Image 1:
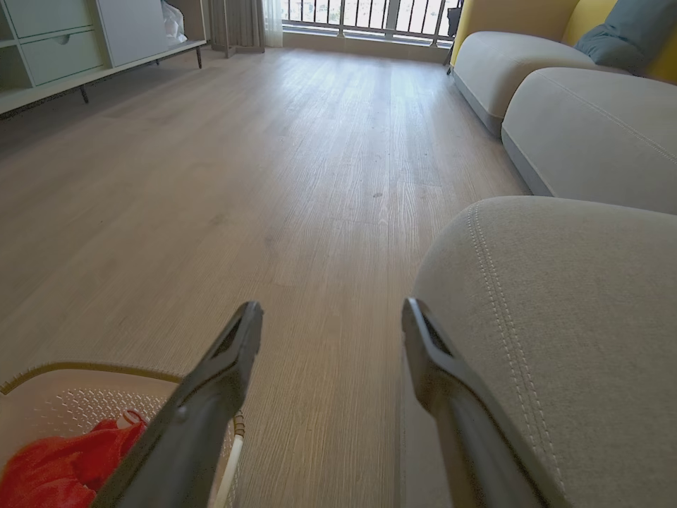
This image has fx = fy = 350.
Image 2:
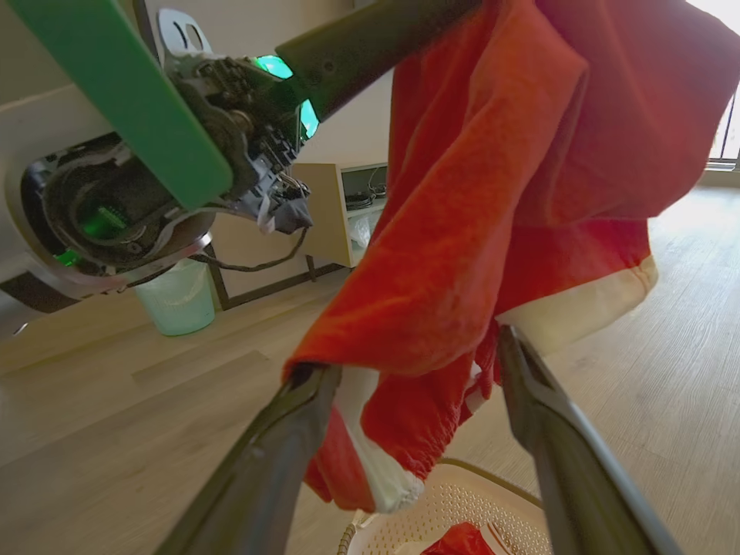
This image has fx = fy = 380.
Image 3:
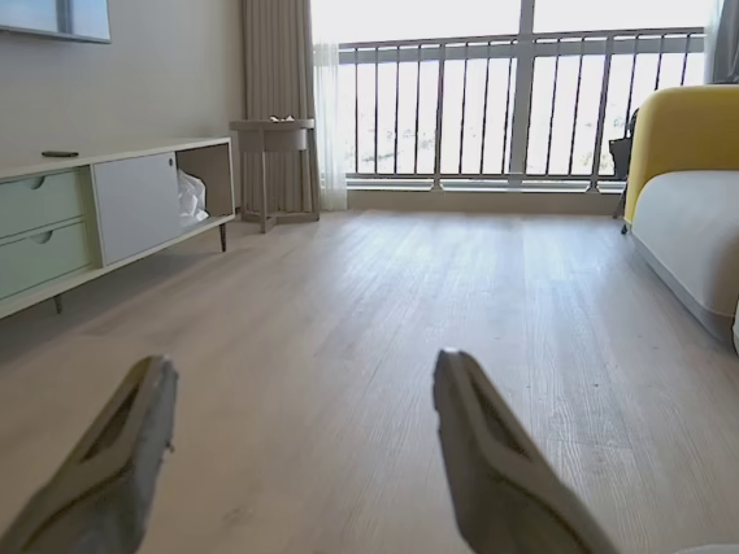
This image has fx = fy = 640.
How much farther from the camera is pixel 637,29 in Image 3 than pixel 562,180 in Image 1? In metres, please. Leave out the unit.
2.240
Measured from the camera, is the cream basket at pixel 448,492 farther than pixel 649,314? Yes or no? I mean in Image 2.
No.
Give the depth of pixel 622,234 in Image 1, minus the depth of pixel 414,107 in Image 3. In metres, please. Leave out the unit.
-3.216
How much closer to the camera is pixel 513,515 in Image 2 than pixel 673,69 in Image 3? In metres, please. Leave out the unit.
2.710
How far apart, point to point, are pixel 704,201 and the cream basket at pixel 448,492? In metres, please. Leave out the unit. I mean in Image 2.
2.625
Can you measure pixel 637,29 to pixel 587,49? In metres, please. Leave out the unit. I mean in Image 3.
0.226
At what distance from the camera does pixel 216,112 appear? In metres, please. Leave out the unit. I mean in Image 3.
3.231
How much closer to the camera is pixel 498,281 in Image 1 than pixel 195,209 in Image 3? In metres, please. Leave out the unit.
2.102
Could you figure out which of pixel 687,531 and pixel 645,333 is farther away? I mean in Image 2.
pixel 645,333
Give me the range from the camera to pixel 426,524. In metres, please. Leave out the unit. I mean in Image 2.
0.546
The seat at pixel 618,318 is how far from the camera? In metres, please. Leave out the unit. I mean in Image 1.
0.249
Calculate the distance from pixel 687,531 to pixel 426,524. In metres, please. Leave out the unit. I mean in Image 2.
0.405
